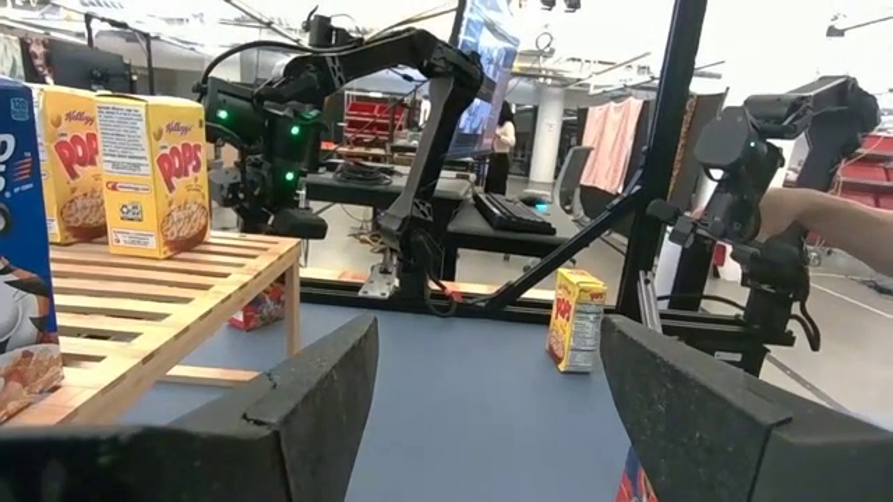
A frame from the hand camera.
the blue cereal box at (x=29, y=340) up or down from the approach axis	Down.
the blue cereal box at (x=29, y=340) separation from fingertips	18.5 cm.
